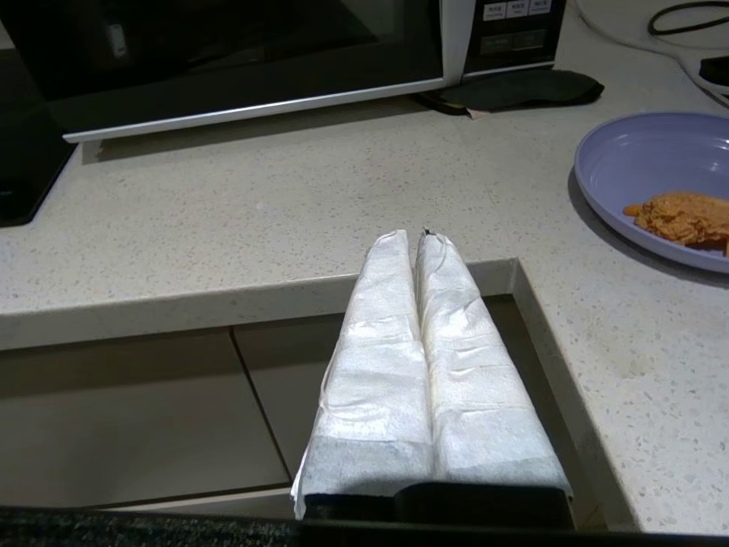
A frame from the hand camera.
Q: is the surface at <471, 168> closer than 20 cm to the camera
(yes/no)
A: no
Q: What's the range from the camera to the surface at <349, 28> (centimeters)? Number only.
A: 44.0
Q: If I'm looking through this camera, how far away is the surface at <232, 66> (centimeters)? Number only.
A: 44.6
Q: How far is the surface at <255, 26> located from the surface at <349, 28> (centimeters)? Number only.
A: 8.3
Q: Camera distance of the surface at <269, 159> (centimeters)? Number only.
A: 45.8
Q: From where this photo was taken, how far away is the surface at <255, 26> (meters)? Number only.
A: 0.426
